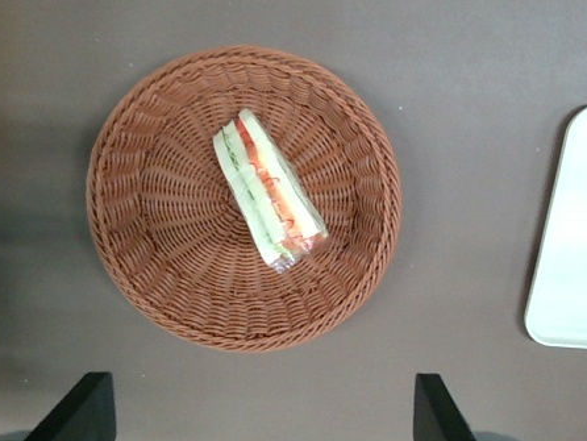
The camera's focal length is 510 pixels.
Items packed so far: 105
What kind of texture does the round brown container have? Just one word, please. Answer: Woven
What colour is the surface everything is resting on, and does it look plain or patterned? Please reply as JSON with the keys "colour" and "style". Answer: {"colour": "grey", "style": "plain"}
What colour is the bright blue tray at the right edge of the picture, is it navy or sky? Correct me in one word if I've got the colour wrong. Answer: White
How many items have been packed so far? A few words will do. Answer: 105 items
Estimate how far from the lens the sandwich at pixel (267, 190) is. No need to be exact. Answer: 43 cm.
